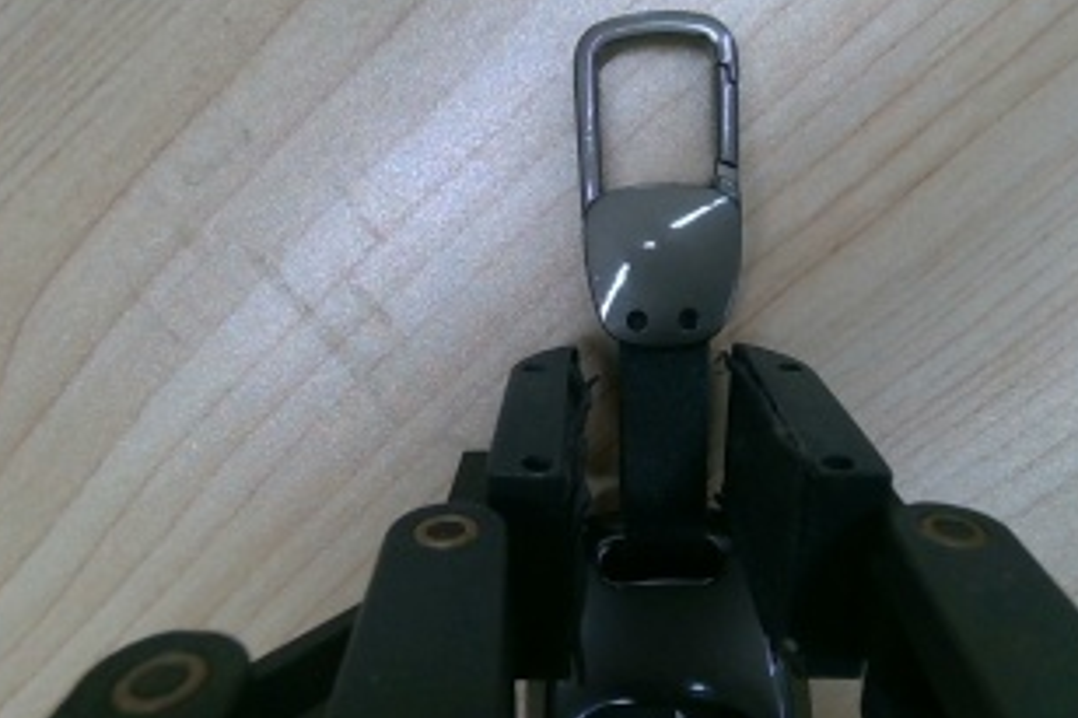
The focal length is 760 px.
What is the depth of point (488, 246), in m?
0.109
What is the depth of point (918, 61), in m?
0.100
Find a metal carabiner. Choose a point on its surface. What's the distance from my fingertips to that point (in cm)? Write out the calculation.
Where the fingertips would meet: at (646, 411), depth ≈ 11.2 cm
Metal carabiner: at (663, 229), depth ≈ 8.5 cm
Forward = object depth - fingertip depth = 8.5 - 11.2 = -2.7 cm
Right of the fingertips ≈ -0.1 cm
Down from the fingertips ≈ -2.2 cm
Straight-line distance = √(forward² + right² + down²) = √((-2.7)² + (-0.1)² + (-2.2)²) = 3.5 cm
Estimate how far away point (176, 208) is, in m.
0.110
